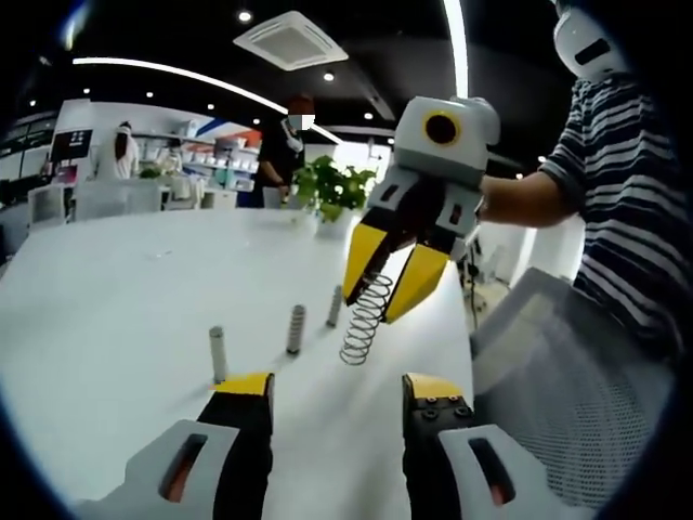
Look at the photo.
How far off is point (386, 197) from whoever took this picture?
158 millimetres

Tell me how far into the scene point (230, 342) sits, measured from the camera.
219 millimetres

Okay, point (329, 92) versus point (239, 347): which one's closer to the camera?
point (239, 347)

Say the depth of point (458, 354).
287 millimetres

